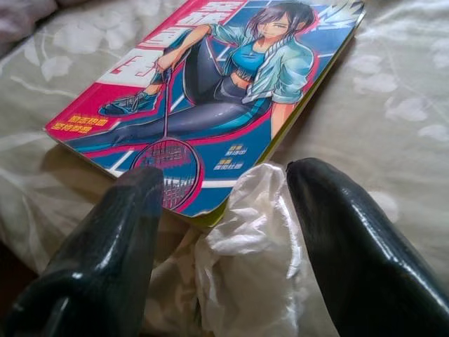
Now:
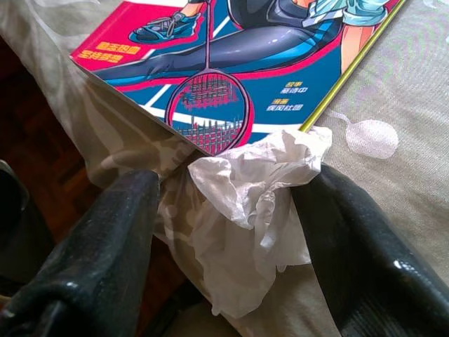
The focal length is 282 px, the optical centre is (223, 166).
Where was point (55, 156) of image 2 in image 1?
out of view
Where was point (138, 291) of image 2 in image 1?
on the gripper
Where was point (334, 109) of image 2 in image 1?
hidden
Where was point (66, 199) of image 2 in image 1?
out of view
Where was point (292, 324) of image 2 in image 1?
out of view
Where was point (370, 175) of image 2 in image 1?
hidden
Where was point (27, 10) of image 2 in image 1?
out of view
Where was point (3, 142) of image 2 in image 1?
out of view
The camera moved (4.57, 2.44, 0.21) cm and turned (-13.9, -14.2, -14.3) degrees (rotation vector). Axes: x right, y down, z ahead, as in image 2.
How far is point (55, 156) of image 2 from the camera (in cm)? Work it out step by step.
Same point in image 1: out of view, so can't triangulate
Estimated depth ≈ 85.1 cm
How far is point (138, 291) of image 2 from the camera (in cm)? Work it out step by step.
Same point in image 1: it moves with the camera, so can't triangulate
Estimated depth ≈ 7.2 cm
